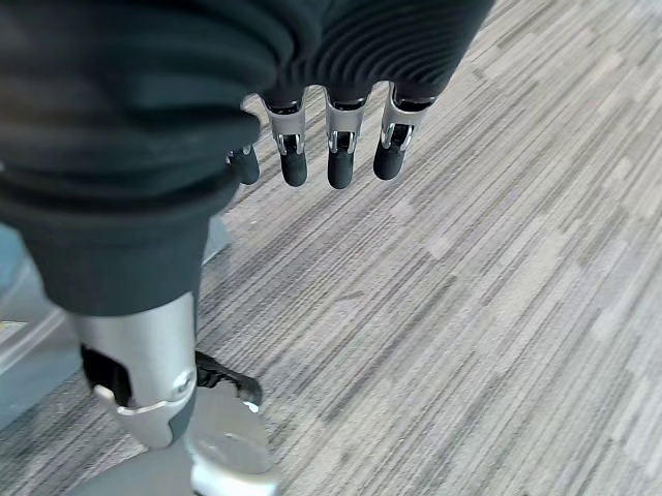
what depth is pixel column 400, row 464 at It's roughly 58.5 cm from the lens.
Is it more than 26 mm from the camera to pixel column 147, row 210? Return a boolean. true
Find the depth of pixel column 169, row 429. The camera is 15.3 cm from pixel column 169, row 429.
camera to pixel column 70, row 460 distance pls Maybe 49.6 cm.
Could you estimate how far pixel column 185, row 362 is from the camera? About 12.7 cm from the camera.
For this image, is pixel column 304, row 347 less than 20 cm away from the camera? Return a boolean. false
